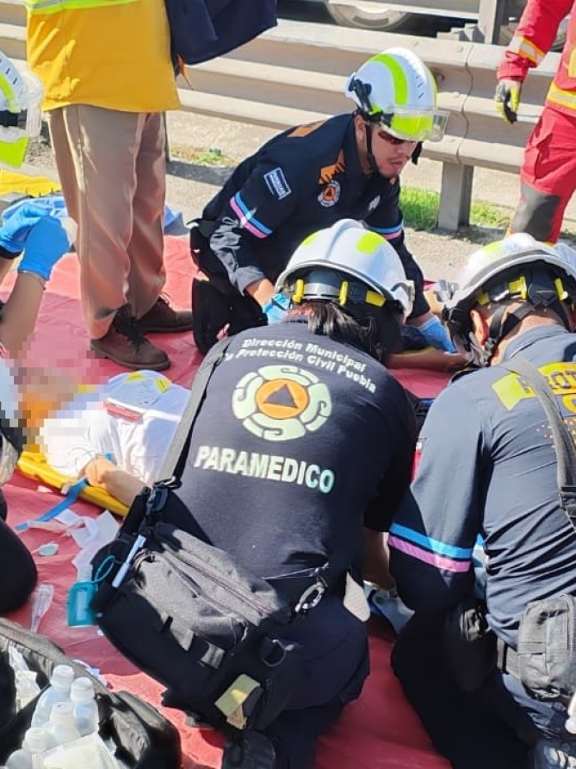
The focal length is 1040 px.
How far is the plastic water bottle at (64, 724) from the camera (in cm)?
229.5
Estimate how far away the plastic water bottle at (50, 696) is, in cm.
242.2
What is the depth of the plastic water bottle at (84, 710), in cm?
235.5
